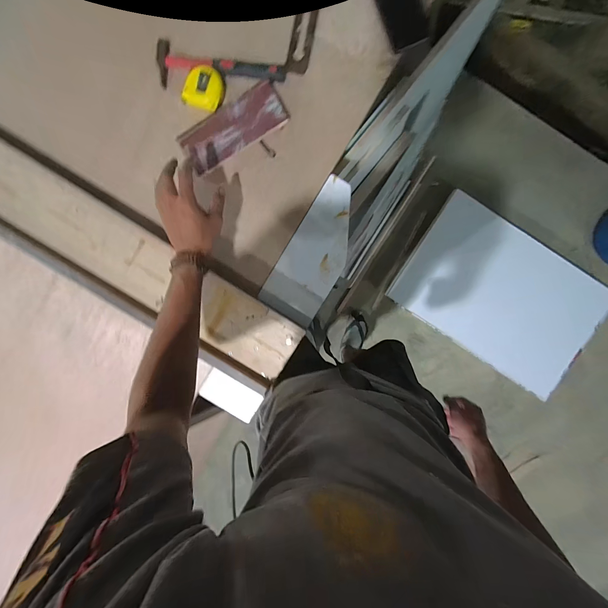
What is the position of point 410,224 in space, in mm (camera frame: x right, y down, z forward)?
(518, -389, 1444)

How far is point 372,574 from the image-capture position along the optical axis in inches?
6.31

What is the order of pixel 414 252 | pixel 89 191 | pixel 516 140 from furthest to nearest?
pixel 516 140 → pixel 414 252 → pixel 89 191

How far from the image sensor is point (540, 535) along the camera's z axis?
40.6 centimetres

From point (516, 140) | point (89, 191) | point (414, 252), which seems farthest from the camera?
point (516, 140)

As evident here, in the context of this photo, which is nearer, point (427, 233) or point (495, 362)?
point (427, 233)

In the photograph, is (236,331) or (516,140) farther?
(516,140)

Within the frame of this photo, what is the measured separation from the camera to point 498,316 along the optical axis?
1654 millimetres

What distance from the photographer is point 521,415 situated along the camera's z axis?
1511 mm

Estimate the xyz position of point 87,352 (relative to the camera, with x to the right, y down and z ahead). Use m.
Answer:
(-0.446, 0.100, 0.608)

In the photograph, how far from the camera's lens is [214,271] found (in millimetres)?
542

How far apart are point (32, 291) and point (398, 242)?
1.33m

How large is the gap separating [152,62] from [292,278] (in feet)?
1.61

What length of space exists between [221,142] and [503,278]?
1.59 metres

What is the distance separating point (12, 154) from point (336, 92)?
61.4 cm

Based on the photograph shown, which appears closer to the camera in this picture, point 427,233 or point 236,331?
point 236,331

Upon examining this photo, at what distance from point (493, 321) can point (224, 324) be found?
163.6 cm

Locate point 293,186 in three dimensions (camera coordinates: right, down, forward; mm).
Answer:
(-21, -236, 595)

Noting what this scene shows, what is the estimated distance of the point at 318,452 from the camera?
319 millimetres

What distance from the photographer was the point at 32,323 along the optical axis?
0.62m

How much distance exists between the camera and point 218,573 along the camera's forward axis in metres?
0.14

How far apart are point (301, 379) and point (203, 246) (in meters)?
0.29

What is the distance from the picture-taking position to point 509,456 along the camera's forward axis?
1485 mm
